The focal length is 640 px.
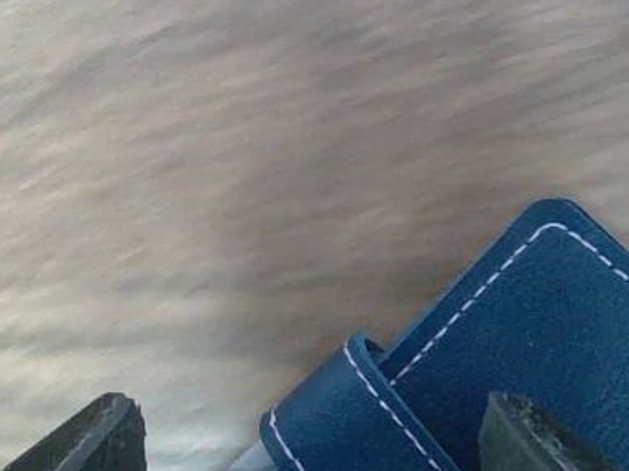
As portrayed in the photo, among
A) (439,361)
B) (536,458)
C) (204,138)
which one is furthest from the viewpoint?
(204,138)

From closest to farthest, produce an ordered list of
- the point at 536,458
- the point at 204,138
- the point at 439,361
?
the point at 536,458 < the point at 439,361 < the point at 204,138

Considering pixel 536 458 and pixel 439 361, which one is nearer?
pixel 536 458

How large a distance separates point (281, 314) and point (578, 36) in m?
0.072

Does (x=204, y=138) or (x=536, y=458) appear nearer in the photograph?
(x=536, y=458)

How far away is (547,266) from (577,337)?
11 millimetres

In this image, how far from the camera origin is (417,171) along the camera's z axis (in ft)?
0.377

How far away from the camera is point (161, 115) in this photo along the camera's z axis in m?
0.123

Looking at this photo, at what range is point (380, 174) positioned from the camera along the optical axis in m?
0.116

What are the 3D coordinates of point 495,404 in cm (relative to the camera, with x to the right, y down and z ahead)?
(2.6, 2.4, 9.3)

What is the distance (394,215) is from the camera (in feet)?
0.380

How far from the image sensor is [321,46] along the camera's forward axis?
4.62 inches

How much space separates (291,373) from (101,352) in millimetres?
38

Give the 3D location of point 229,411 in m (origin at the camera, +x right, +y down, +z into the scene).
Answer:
(-0.016, 0.033, 0.122)

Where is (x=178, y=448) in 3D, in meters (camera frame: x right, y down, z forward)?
(-0.026, 0.041, 0.124)

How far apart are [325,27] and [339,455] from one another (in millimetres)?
74

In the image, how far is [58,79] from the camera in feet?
0.415

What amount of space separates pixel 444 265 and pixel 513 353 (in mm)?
22

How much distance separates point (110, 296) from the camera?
125mm

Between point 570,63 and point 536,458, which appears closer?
point 536,458

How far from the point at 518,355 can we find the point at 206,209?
0.200 ft

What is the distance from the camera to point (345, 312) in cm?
11.8

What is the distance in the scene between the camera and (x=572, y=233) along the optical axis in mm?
99
